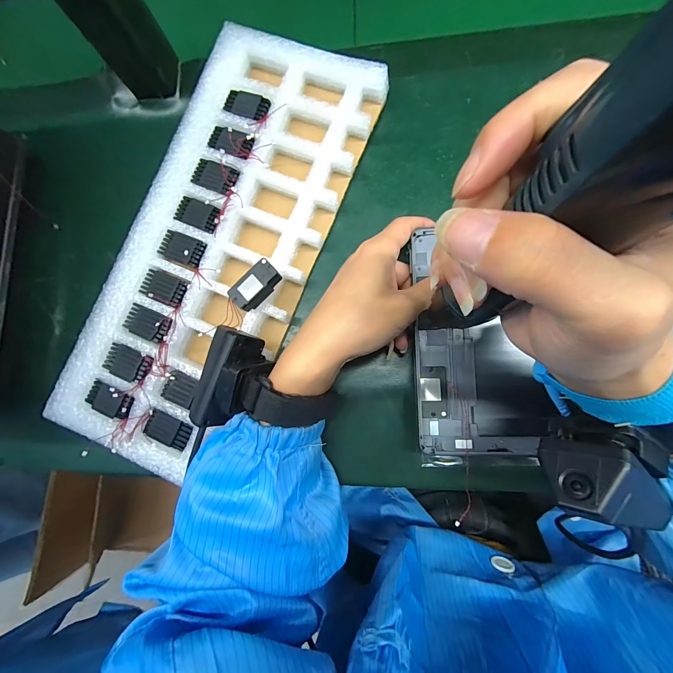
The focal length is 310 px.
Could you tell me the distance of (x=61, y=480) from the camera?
55.3 cm

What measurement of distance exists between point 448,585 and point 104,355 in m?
0.348

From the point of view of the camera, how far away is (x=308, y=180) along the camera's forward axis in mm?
257

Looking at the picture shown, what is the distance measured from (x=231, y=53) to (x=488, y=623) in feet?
1.662

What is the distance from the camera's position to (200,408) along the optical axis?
0.711ft

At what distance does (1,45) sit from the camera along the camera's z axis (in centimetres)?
35.7

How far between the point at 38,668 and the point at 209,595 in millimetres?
300

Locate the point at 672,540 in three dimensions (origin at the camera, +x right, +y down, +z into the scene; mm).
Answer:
(176, 107, 164)

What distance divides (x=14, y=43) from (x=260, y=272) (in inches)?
17.84

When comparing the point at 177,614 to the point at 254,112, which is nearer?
the point at 177,614

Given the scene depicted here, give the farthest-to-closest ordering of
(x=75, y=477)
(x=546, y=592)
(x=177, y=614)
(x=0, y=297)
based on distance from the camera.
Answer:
(x=75, y=477) > (x=0, y=297) > (x=546, y=592) > (x=177, y=614)

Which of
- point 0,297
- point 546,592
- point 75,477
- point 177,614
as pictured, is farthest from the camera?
point 75,477

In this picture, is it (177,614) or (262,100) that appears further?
(262,100)

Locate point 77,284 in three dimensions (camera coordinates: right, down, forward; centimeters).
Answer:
(-27.9, -5.6, 33.8)

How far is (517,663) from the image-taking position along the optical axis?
211 mm

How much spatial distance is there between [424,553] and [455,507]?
10.1cm

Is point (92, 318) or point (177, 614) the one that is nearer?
point (177, 614)

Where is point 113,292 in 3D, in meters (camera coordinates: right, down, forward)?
(-0.187, -0.037, 0.263)

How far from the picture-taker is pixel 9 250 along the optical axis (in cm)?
28.5

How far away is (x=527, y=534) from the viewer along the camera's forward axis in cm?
33.6

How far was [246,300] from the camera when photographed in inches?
9.23

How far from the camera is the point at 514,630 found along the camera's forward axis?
0.232 m

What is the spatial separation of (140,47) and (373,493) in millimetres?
501
